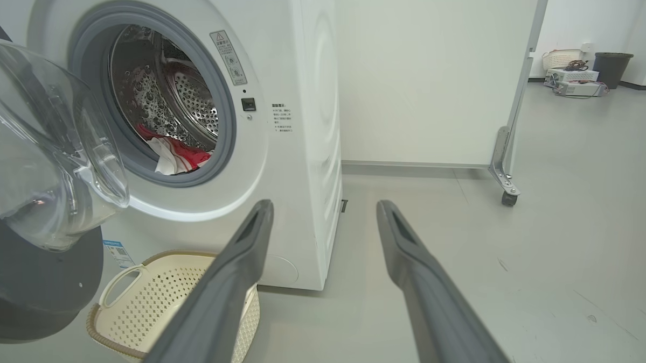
nearer the camera? the surface at <53, 294> or the surface at <436, 226>

The surface at <53, 294>.

How much further from the lens than the surface at <272, 29> is the surface at <500, 116>?

532 millimeters.

How far is the surface at <173, 190> from me, looking through this camera?

508 millimeters.

Between the surface at <312, 357> and the surface at <436, 226>, what's the distance?

478 millimeters.

